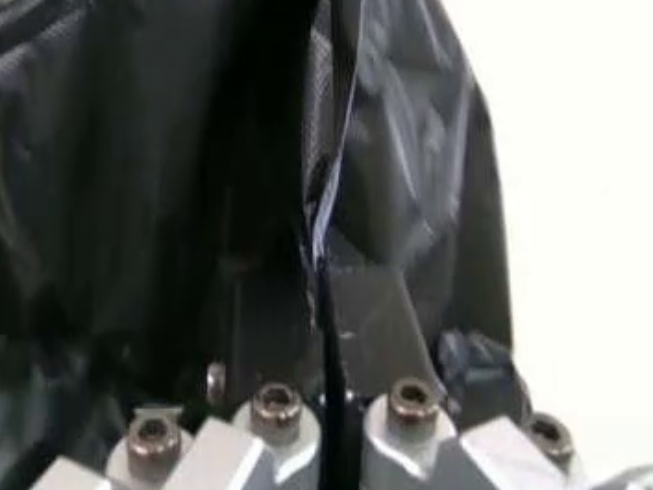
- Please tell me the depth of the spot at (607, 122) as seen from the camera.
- ~0.459 m.
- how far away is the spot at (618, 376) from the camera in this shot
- ~0.583 m.
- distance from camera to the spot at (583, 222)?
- ~0.481 m.
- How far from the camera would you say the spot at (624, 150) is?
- ~0.480 m.
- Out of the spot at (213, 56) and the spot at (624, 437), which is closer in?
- The spot at (213, 56).
